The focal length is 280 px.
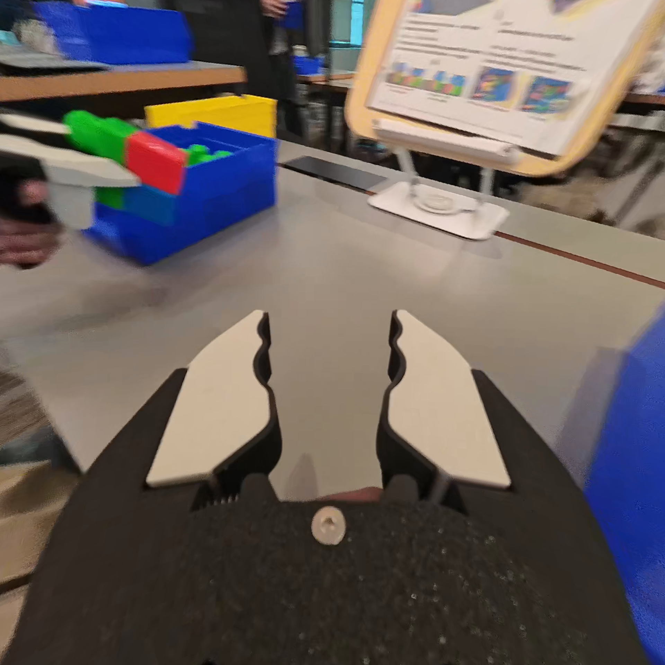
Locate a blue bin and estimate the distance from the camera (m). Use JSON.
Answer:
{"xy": [215, 201], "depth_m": 0.415}

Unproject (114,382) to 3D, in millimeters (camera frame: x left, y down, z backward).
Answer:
(200, 46, -256)

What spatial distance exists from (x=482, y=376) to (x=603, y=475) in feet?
0.630

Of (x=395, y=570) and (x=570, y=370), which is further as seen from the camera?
(x=570, y=370)

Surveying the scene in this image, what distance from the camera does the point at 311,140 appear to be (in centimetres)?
325.8

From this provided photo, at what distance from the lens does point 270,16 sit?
1.546 m

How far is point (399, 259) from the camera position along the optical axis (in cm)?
41.5

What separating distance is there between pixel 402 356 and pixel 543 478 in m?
0.048

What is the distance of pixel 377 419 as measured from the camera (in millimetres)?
240

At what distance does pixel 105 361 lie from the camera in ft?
0.893

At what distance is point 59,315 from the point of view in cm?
31.3

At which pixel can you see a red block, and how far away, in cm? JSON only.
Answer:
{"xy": [155, 166], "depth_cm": 23.7}

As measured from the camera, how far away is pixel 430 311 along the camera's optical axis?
0.337m

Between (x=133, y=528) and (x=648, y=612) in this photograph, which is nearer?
(x=133, y=528)

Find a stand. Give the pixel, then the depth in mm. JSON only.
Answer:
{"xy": [478, 72], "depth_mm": 363}

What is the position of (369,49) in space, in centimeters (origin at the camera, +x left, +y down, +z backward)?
(-5.7, -43.7, -43.1)

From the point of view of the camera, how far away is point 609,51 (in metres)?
0.304

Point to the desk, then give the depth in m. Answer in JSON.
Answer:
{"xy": [324, 273], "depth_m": 0.384}

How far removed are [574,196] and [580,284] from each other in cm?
311.0

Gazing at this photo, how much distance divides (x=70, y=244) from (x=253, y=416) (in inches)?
20.65

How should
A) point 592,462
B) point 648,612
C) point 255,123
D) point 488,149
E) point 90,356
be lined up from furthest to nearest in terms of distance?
point 255,123 > point 488,149 > point 90,356 > point 592,462 > point 648,612
